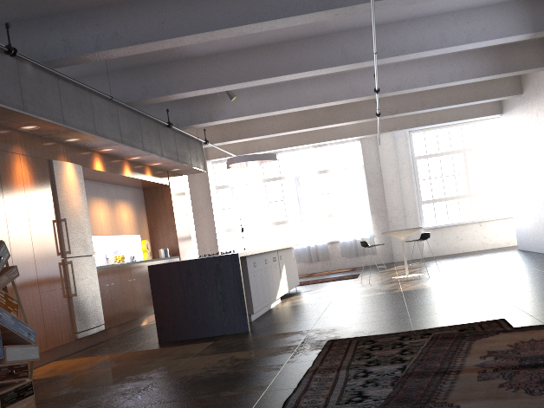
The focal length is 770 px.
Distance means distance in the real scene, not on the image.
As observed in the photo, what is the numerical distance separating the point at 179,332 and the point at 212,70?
4320 mm

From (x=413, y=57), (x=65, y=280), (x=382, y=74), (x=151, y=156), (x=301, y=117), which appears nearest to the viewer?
(x=65, y=280)

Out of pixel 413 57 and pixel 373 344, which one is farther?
pixel 413 57

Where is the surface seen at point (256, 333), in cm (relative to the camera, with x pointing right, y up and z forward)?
(-18, -151, 892)

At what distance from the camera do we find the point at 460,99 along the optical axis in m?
16.9

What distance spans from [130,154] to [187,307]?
370 centimetres

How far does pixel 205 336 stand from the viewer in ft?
30.3

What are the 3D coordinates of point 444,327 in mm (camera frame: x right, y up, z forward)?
(1621, -1153, 7110)

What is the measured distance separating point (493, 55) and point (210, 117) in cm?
529

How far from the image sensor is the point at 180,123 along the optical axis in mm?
14781

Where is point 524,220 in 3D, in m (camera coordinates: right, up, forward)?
(6.05, -0.40, 18.32)

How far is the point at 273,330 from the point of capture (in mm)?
8947

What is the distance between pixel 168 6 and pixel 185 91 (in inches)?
117

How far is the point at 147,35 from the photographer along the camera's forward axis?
8878 mm

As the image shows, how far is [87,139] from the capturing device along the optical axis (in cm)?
1024

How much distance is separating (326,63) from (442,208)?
12.1 metres

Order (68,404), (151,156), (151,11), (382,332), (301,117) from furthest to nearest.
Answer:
1. (301,117)
2. (151,156)
3. (151,11)
4. (382,332)
5. (68,404)

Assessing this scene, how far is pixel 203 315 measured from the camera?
925 centimetres

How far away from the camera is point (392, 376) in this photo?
5.01 m

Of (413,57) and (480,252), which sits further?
(480,252)

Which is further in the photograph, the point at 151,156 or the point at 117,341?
the point at 151,156

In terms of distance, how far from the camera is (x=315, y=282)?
17.4 meters

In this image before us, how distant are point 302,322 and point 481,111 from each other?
1197 centimetres
